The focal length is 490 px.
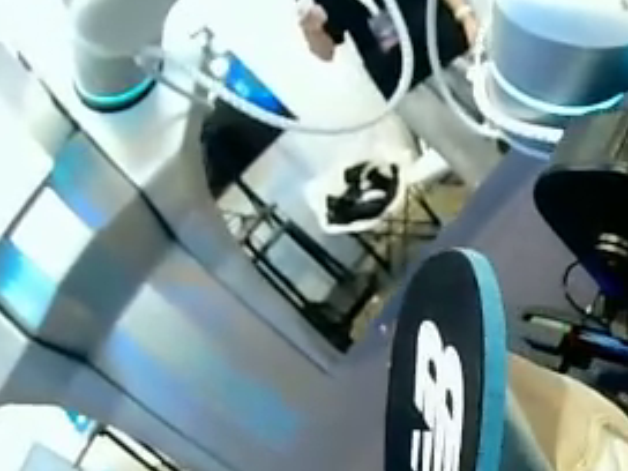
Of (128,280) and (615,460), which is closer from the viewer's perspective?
(615,460)

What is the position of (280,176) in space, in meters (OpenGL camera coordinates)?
(-0.218, 0.362, -2.995)

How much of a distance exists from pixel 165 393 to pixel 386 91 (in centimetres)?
126.0

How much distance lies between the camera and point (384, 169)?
8.282 ft

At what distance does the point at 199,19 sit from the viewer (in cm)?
275.5

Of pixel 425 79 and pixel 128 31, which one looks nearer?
pixel 128 31

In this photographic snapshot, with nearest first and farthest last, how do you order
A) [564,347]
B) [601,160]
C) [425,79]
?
[601,160], [564,347], [425,79]

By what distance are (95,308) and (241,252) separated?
0.920ft

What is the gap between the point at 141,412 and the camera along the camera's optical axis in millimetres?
715

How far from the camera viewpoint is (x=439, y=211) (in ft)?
8.286

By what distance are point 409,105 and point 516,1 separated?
1375mm

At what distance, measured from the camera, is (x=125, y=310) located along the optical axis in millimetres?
656

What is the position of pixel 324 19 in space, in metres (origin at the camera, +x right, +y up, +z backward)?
(-0.021, 0.752, -1.598)

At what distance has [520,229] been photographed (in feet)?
1.293

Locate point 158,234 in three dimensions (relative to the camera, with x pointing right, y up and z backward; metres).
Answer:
(-0.231, 0.012, -0.694)

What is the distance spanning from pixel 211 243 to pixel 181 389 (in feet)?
0.734

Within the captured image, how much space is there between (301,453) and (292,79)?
2.570m

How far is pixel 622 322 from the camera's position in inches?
5.81

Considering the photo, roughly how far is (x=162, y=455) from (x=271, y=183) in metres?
2.314

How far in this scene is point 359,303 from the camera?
2551mm

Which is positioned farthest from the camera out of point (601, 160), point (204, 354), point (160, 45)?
point (204, 354)

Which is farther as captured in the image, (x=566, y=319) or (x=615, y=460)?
(x=566, y=319)

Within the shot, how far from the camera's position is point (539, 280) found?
1.048ft
